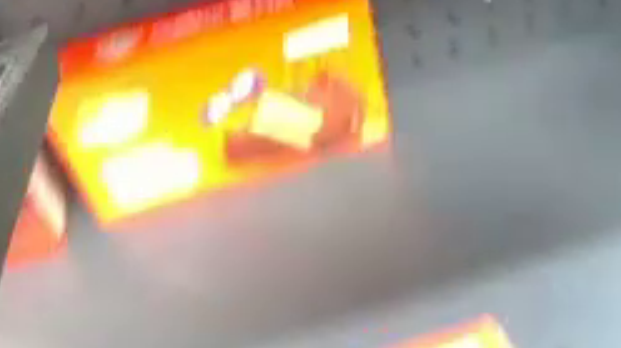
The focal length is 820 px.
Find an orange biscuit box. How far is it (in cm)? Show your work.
Location: (221, 91)
Endpoints: (192, 7), (243, 180)
Apparent span = √((243 - 192)² + (180 - 7)²) = 180 px
True span ≈ 10.0 cm
Depth = focal length · true span / apparent span = 820 · 10.0 / 180 = 45.6 cm
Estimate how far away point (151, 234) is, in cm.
43.6
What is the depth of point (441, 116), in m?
0.477
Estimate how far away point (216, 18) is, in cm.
41.5
